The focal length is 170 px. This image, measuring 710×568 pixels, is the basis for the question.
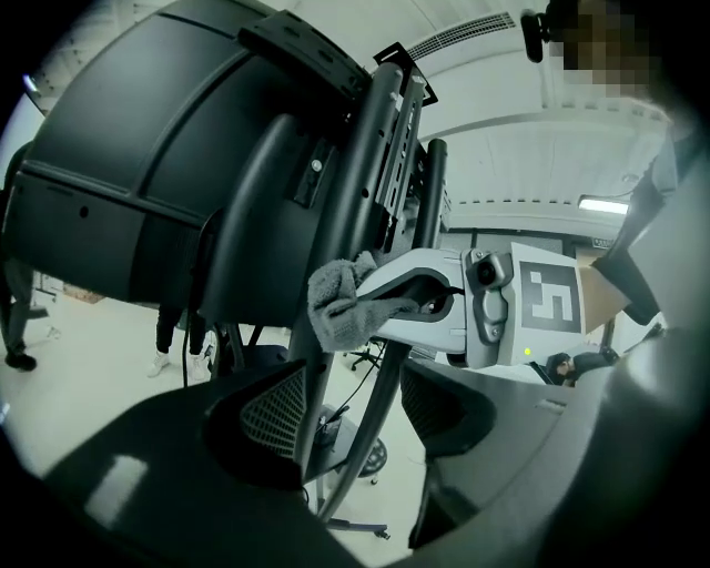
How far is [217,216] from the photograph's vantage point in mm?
175

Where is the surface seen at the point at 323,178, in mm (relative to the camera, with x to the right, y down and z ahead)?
(-48, -162, 236)

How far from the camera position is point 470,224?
268.8cm

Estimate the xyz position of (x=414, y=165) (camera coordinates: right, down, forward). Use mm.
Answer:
(136, -261, 321)

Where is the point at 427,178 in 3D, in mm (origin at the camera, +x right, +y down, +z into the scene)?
(166, -234, 325)

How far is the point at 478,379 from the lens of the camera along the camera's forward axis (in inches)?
1.96

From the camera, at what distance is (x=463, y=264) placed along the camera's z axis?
136 millimetres

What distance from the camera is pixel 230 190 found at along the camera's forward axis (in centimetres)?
17.9

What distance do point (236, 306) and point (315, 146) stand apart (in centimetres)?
25.8

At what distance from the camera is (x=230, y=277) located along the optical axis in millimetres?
176

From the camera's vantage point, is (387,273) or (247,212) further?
(247,212)

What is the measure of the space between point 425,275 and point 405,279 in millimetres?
20

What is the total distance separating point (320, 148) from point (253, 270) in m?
0.211

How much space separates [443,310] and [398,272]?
0.168ft

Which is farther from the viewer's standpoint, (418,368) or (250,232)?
(250,232)

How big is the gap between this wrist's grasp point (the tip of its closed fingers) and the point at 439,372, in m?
0.056

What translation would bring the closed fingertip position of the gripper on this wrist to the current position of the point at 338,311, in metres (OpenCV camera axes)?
(-0.019, -0.032, 0.011)

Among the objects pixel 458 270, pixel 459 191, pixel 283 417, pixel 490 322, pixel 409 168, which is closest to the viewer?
pixel 283 417

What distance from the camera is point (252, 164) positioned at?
0.178m

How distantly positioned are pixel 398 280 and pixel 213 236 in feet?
0.742

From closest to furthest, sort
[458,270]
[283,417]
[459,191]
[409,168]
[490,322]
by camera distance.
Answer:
[283,417], [490,322], [458,270], [409,168], [459,191]

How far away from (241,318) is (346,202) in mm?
188

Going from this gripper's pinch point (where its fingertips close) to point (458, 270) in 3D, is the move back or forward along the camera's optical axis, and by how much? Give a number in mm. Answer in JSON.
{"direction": "forward", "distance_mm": 27}

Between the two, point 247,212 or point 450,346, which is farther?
point 247,212

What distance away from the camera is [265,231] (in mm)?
199

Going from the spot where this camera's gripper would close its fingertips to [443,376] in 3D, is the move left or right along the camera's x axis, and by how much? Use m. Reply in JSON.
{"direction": "right", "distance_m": 0.030}

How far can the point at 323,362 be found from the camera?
158 mm
